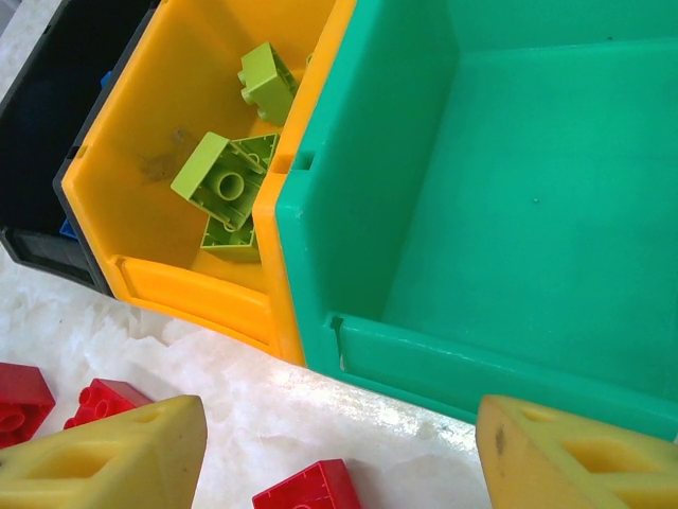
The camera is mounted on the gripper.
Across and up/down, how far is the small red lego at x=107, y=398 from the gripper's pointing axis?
4.7 inches to the left; 3.3 inches down.

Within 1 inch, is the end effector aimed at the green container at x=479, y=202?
No.

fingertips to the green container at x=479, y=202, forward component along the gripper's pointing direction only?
4.0 inches.

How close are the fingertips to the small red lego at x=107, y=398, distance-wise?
6.7 inches.

